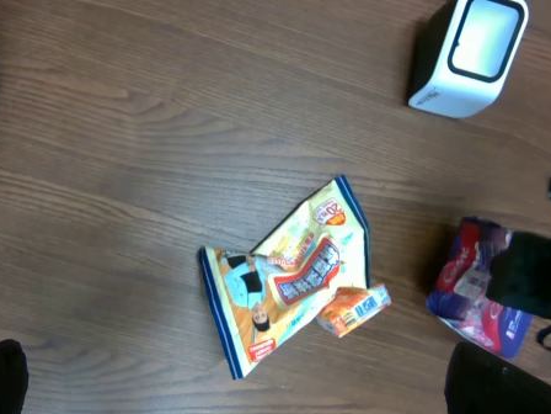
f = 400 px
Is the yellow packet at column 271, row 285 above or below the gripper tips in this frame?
The yellow packet at column 271, row 285 appears above the gripper tips in the frame.
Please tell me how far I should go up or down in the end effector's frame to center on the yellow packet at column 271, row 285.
You'd move 6.7 inches down.
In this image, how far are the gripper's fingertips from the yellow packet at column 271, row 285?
Distance is 12.9 inches.
